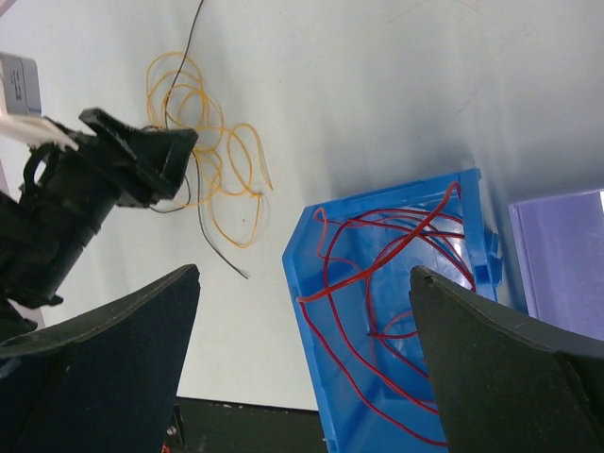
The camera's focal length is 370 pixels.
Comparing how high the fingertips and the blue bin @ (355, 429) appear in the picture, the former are higher.
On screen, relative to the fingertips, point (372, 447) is lower.
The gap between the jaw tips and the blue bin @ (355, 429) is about 0.25 metres.
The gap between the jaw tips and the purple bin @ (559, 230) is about 0.25 metres.
